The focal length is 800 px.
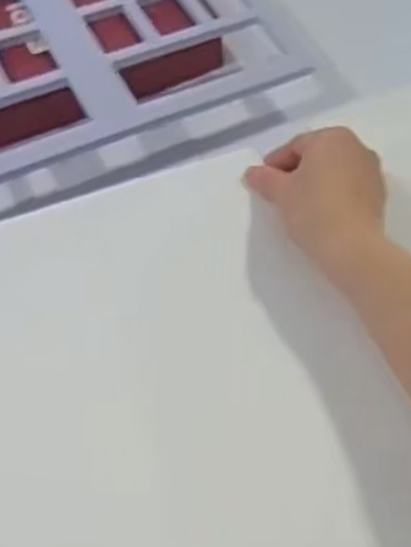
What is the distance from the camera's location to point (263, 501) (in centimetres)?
53.5

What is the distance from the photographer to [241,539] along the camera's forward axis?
0.530m

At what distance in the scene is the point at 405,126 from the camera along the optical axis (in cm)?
72.5

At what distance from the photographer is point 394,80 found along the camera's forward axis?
0.721 meters

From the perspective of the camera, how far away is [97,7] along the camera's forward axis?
2.356 ft

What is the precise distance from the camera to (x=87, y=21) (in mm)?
708

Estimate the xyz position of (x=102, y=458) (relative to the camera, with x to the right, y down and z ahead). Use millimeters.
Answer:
(-67, 122, 547)

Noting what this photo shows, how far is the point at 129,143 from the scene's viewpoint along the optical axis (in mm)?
698

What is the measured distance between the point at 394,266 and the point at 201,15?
38.9cm

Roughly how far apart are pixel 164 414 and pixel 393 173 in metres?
0.323

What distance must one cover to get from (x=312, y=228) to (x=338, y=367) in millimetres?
84

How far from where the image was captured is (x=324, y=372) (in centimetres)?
45.0

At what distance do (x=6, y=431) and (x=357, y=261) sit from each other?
0.261 metres

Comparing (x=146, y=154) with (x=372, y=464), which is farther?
(x=146, y=154)

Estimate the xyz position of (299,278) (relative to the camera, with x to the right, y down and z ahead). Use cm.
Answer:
(5.6, 0.3, 46.9)

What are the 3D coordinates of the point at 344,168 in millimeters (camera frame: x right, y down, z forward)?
(83, -62, 469)

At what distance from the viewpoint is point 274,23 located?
71.4cm

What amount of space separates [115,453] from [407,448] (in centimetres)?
21.8

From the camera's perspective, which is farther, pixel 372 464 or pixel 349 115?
pixel 349 115

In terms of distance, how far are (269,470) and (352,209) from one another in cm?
19.8
